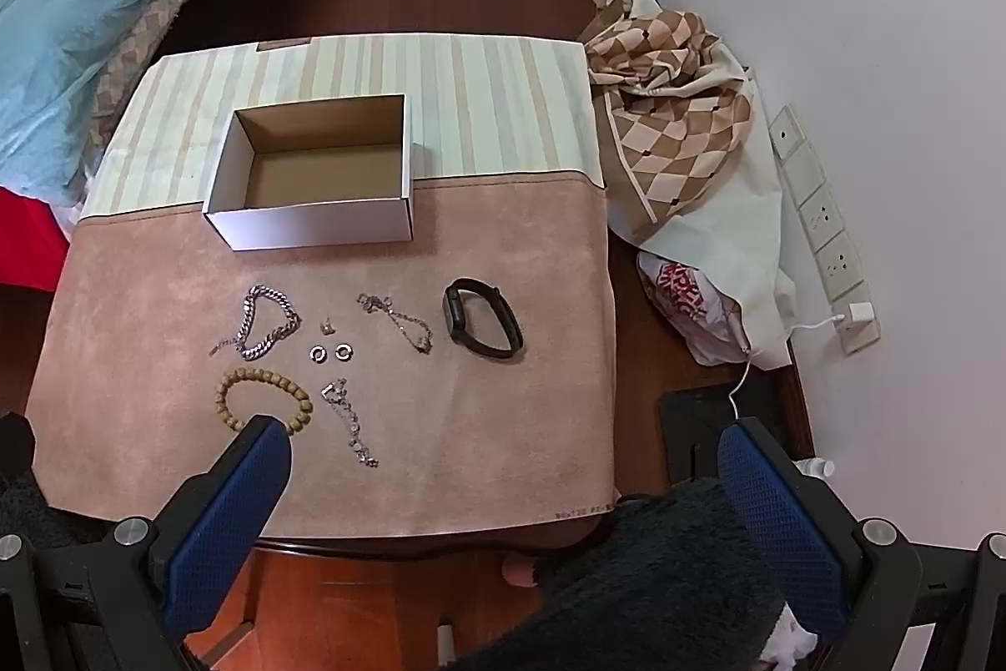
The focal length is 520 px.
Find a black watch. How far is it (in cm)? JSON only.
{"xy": [454, 306], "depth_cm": 42.9}
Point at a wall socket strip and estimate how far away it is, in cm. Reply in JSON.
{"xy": [801, 171], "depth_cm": 77.5}
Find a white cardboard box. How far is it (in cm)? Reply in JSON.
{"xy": [300, 171], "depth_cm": 48.5}
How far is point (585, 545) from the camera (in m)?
0.38
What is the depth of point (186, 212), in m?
0.46
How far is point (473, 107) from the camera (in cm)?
54.1
